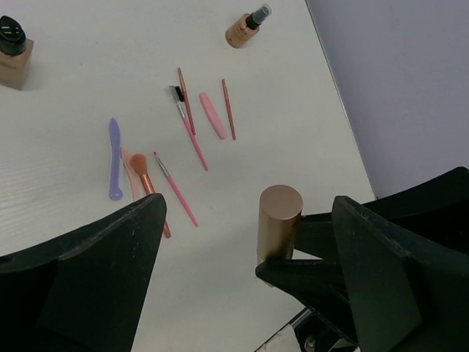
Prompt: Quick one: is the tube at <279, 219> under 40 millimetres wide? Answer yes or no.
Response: yes

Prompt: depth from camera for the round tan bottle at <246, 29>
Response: 0.530 metres

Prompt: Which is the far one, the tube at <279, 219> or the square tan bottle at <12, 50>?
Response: the square tan bottle

